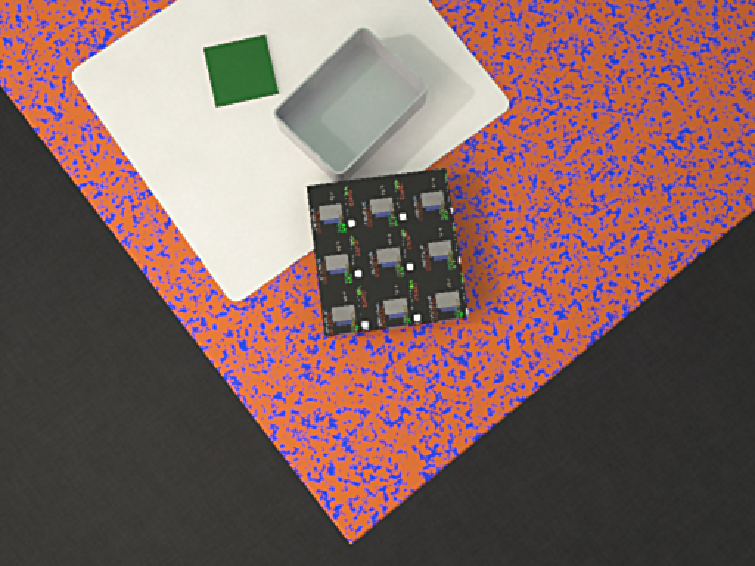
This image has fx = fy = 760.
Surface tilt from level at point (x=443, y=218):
0 deg
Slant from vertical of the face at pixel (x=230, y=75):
90 deg
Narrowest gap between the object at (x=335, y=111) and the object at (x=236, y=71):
23 mm
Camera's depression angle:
81 deg
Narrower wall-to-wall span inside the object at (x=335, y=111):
101 mm
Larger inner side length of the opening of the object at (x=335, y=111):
141 mm
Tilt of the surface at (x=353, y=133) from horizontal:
0 deg
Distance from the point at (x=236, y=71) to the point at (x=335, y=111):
124 mm
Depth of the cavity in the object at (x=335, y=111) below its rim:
35 mm
